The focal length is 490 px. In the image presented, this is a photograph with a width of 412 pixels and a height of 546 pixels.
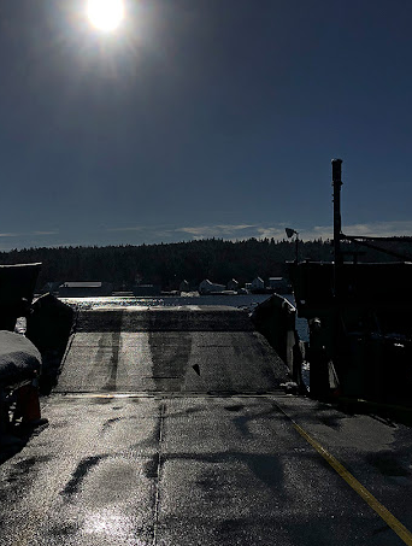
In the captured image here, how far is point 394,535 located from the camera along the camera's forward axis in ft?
20.3

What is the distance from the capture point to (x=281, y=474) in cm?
842

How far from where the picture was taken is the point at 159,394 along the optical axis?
17270mm

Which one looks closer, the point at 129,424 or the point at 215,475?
the point at 215,475

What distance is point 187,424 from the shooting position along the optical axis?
1205 cm

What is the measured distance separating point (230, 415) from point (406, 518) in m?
6.80

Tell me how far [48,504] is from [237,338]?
1746 centimetres

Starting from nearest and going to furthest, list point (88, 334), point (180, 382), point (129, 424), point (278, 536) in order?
point (278, 536), point (129, 424), point (180, 382), point (88, 334)

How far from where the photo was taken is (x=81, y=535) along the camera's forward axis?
612 centimetres

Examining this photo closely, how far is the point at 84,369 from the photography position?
20.1m

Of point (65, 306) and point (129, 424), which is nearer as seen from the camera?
point (129, 424)

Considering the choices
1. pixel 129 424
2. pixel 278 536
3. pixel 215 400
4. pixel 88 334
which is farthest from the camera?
pixel 88 334

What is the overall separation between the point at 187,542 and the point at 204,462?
3111 millimetres

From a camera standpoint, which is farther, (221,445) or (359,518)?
(221,445)

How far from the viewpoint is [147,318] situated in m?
26.5

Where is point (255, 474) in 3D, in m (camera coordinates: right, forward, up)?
(0.87, 8.42, -3.52)

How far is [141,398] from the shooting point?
16.2 meters

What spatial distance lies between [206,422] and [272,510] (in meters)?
5.42

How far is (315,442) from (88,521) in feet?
18.0

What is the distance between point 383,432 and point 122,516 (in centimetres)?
706

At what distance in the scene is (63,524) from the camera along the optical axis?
6448mm

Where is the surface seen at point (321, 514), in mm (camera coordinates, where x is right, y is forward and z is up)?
(1618, 6816, -3409)

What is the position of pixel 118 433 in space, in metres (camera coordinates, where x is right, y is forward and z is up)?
(-2.04, 11.20, -3.76)
